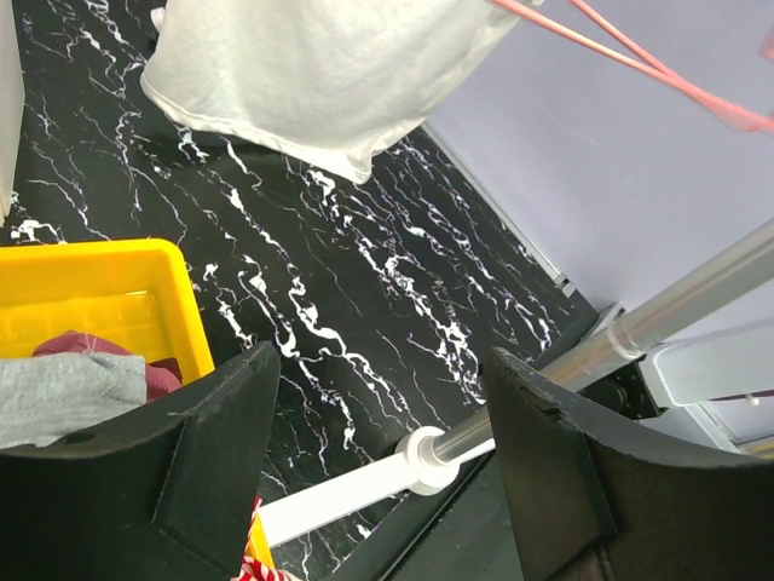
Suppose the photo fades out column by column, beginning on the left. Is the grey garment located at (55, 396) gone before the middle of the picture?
yes
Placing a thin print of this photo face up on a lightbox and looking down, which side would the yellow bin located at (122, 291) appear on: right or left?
left
